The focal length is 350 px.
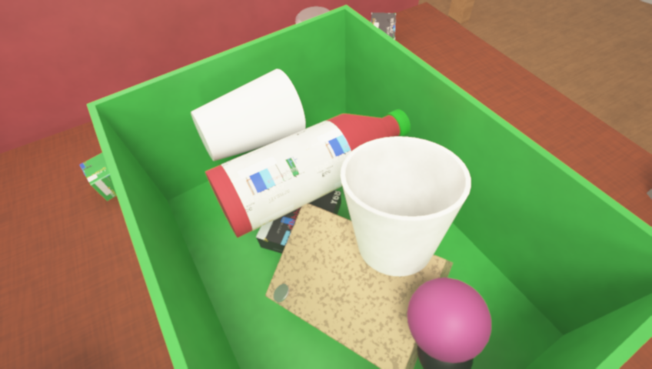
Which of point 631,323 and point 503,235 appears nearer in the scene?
point 631,323

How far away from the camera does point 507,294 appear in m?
0.379

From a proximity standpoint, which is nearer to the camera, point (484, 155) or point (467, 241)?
point (484, 155)

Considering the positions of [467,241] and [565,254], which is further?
[467,241]

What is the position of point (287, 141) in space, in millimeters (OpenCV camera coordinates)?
(-36, -40, 330)

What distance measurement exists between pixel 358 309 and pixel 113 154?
24.9 centimetres

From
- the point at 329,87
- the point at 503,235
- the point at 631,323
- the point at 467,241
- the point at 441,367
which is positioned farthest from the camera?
the point at 329,87

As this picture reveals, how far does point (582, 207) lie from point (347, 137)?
196 millimetres

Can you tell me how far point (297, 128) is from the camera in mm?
353

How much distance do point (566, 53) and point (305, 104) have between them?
198.3 centimetres

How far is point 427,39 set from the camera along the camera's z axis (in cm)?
66.1

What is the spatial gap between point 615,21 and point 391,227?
8.509 feet

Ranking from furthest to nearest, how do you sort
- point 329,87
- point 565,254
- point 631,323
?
point 329,87, point 565,254, point 631,323

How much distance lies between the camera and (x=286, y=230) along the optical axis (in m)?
0.404

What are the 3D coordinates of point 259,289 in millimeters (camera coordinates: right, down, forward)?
(-74, 117, 395)

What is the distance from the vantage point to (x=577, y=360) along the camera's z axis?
22.9cm

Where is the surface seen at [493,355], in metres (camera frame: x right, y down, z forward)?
(0.163, 0.167, 0.345)

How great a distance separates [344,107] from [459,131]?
0.752 ft

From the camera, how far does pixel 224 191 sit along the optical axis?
0.296 m

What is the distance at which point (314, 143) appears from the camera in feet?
1.073

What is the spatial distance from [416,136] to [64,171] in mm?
500

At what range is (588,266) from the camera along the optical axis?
287mm

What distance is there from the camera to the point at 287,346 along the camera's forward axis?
359 mm
